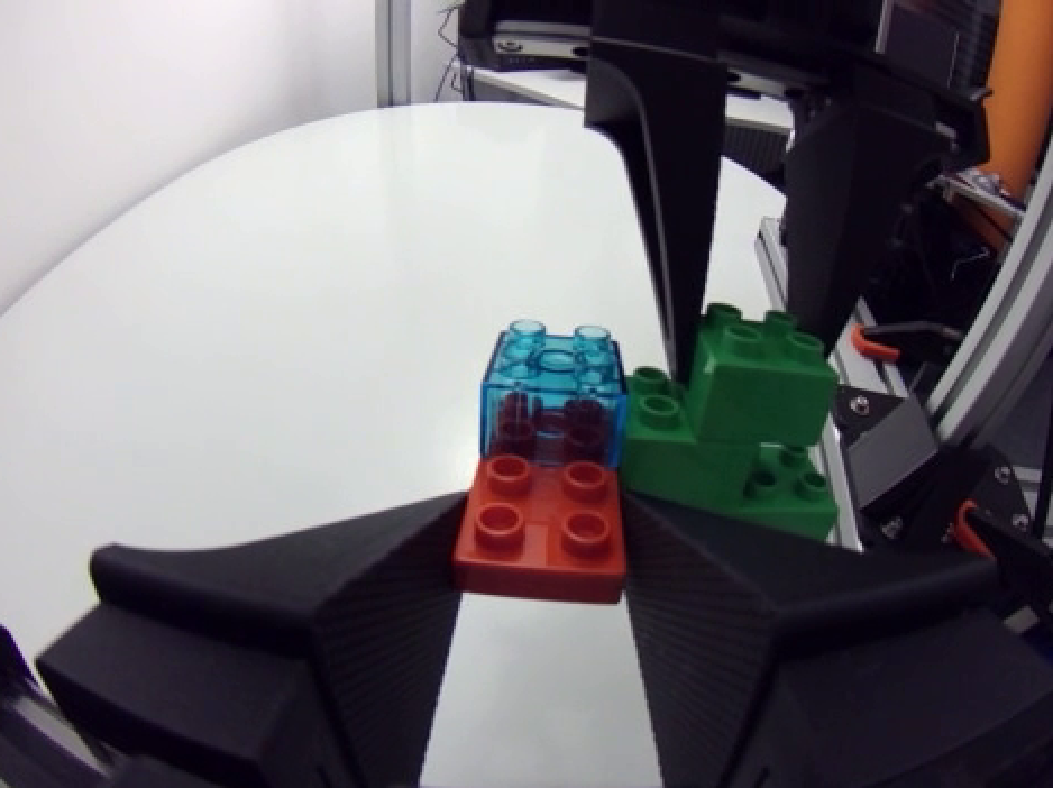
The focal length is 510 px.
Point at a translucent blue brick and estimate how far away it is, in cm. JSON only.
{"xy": [555, 407], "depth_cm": 11.0}
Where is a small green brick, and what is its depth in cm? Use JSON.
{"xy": [766, 380], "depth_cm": 10.0}
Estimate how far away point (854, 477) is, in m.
0.23
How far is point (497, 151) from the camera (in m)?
0.70
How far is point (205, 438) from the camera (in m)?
0.28
